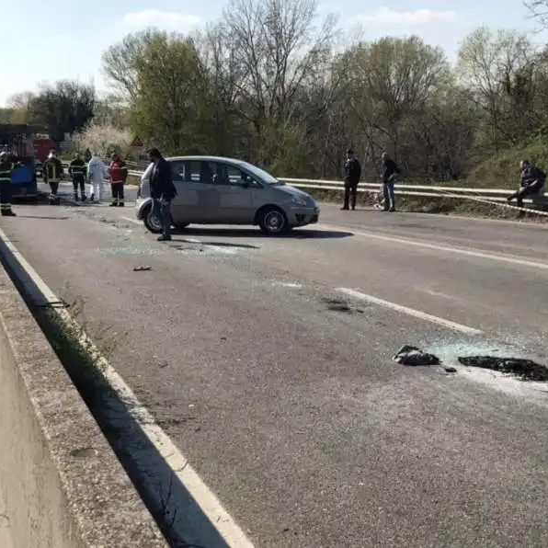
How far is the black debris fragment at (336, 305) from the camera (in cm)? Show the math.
Opposite edges: (322, 302), (350, 306)
Physical span ≈ 31.9 cm
Span in the image = sqrt((350 - 322)^2 + (306 - 302)^2) = 28 px
Focal length ≈ 770 px
Distance from the camera = focal length * physical span / span in the image = 770 * 31.9 / 28 = 877.2 cm
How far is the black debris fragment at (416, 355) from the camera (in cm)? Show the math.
Opposite edges: (395, 353), (440, 362)
Physical span ≈ 38.2 cm
Span in the image = sqrt((440 - 395)^2 + (362 - 353)^2) = 46 px
Distance from the camera = focal length * physical span / span in the image = 770 * 38.2 / 46 = 639.4 cm
